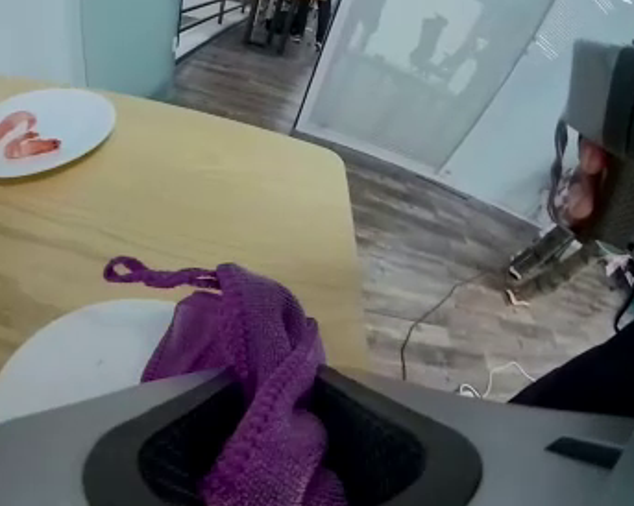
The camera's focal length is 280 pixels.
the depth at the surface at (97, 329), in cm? about 11.6 cm
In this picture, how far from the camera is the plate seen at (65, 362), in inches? about 4.0 in
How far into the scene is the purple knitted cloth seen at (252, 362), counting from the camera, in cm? about 9.7 cm
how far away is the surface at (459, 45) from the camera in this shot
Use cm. about 130.3 cm
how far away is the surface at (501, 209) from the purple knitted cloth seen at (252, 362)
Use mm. about 2803 mm
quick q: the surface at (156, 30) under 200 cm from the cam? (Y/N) Y
